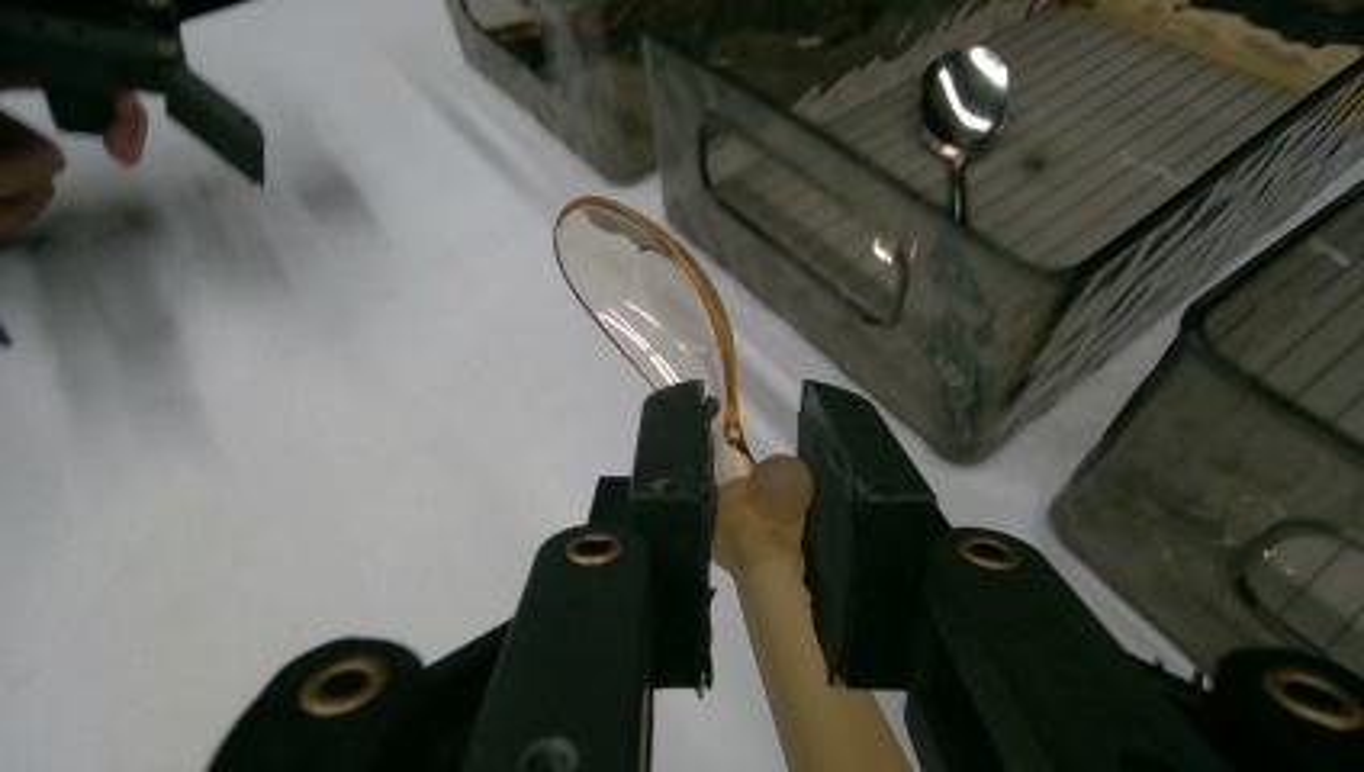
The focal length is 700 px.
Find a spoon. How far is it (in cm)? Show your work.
Pixel: (963, 88)
Edges: (928, 135), (995, 135)
Size in the image = 995 - 928 = 67 px
True size ≈ 2.5 cm
Distance = focal length × true size / size in the image = 700 × 2.5 / 67 = 26.1 cm
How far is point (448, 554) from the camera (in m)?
0.195
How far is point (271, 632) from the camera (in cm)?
18.7
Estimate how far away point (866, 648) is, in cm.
7.5
